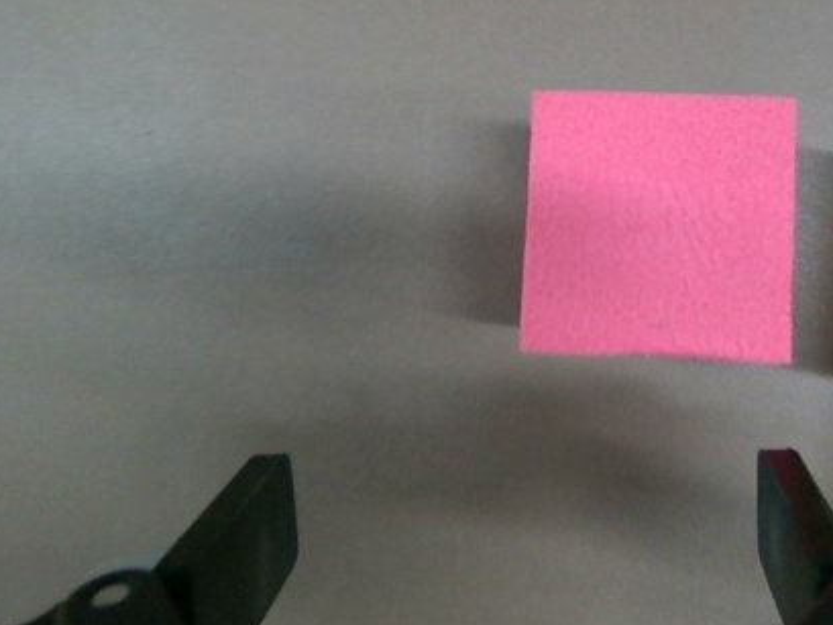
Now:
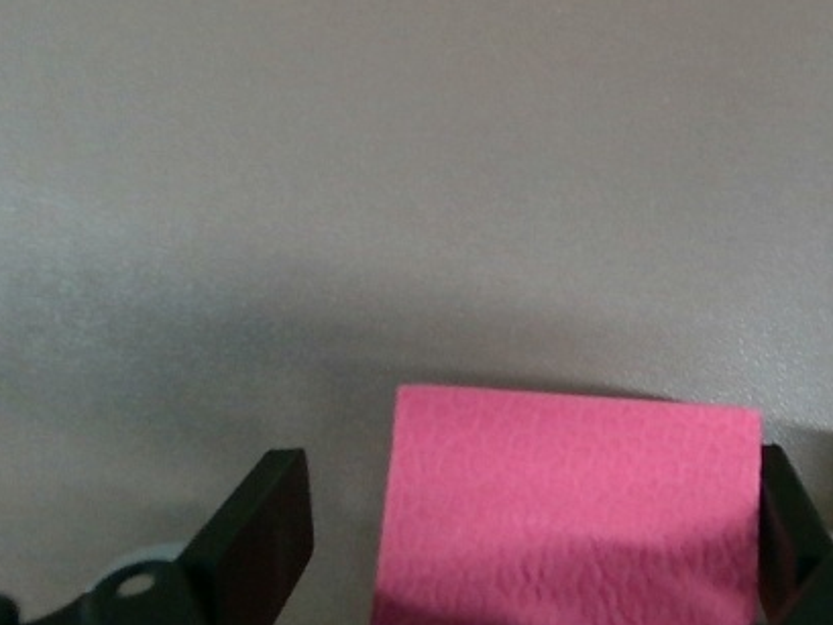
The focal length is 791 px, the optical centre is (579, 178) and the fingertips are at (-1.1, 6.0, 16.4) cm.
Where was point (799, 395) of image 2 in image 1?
[828, 131]
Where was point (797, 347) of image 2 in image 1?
[830, 93]
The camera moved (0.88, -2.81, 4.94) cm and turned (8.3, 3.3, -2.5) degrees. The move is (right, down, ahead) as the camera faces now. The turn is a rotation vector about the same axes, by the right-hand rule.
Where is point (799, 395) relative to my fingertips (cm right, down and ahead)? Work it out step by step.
Same point in image 1: (828, 131)
Lens distortion: small
Corrected for the turn = (828, 131) rotated by (-8.3, -3.3, 2.5) degrees = (779, 255)
Parallax in y = 255 - 395 = -140 px
Pixels from centre = 255 - 178 = 77 px
Depth = (focal length · move down - pixels from centre · move ahead) / parallax = (791 · (-2.81) - 77 · 4.94) / (-140) = (-2222.71 - 380.38) / (-140) = -2603.09 / (-140) = 18.6 cm
Right of the camera = (x - centre x) · depth / focal length = (799 - 579) · 18.6 / 791 = 5.2 cm
Down from the camera = (y - centre y) · depth / focal length = (395 - 178) · 18.6 / 791 = 5.1 cm
Offset = (right, down, depth) - fingertips = (5.2, 5.1, 18.6) - (-1.1, 6.0, 16.4) = (6.3, -0.9, 2.2) cm
Would closing now pinch that exact spot? no
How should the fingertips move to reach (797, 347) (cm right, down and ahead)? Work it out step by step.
Same point in image 1: (830, 93)
Lens distortion: small
Corrected for the turn = (830, 93) rotated by (-8.3, -3.3, 2.5) degrees = (781, 218)
Parallax in y = 218 - 347 = -129 px
Pixels from centre = 218 - 178 = 40 px
Depth = (focal length · move down - pixels from centre · move ahead) / parallax = (791 · (-2.81) - 40 · 4.94) / (-129) = (-2222.71 - 197.6) / (-129) = -2420.31 / (-129) = 18.8 cm
Right of the camera = (x - centre x) · depth / focal length = (797 - 579) · 18.8 / 791 = 5.2 cm
Down from the camera = (y - centre y) · depth / focal length = (347 - 178) · 18.8 / 791 = 4.0 cm
Offset = (right, down, depth) - fingertips = (5.2, 4.0, 18.8) - (-1.1, 6.0, 16.4) = (6.3, -2.0, 2.4) cm
Would closing now pinch that exact spot? no
